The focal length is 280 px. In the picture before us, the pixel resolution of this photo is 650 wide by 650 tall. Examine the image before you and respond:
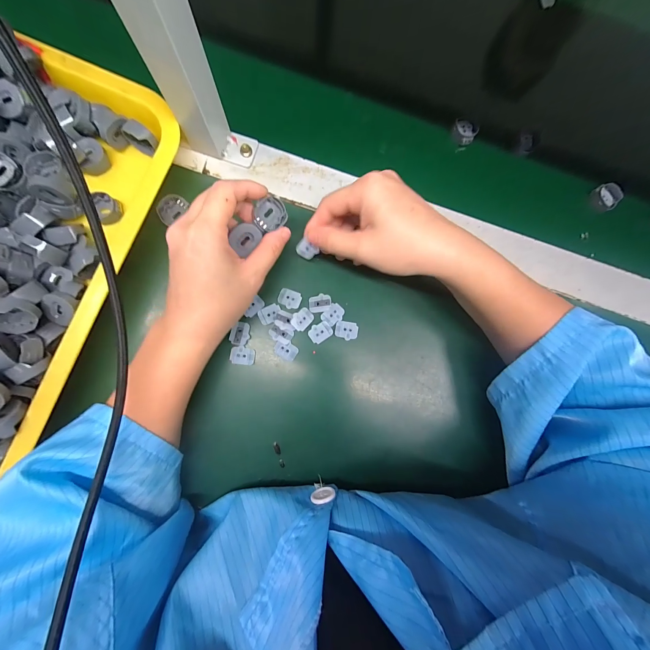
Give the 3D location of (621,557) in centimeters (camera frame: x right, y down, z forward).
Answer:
(16.2, 12.8, 15.3)

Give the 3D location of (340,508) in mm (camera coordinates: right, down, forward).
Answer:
(12, 142, 215)

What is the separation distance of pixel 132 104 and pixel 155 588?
371 mm

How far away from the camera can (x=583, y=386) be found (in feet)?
0.68

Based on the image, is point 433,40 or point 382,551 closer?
point 382,551

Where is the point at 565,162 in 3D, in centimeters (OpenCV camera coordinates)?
(64.7, -43.8, 75.0)

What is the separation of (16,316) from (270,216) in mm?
211

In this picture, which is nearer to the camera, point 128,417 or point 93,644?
point 93,644

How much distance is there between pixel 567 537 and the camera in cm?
17.8

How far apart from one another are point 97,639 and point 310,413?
0.590ft

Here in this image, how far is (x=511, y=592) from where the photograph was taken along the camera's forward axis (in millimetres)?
143

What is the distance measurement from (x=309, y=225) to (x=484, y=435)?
0.831 ft

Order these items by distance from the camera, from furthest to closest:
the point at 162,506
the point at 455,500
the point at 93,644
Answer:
1. the point at 455,500
2. the point at 162,506
3. the point at 93,644

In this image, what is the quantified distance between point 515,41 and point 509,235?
0.88 meters

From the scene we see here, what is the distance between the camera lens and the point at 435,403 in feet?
0.89

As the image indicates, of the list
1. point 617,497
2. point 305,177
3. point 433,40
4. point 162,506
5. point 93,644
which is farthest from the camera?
point 433,40

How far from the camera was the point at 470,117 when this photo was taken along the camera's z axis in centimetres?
96.6

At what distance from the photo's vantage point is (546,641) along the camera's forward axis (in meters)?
0.12

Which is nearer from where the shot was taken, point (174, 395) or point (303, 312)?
point (174, 395)

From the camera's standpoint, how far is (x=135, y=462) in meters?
0.19

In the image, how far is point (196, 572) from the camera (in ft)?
0.63

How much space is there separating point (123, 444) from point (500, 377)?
11.54 inches

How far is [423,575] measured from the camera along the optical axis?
0.17m
